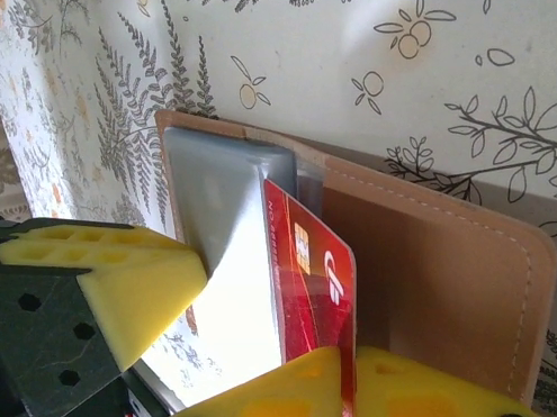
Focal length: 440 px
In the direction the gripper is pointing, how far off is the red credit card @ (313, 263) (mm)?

For the fingertips to be even with the red credit card @ (313, 263), the arm must advance 16 millimeters.

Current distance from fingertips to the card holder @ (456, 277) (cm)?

The gap between the jaw tips and the card holder @ (456, 277) is about 3.0 centimeters.

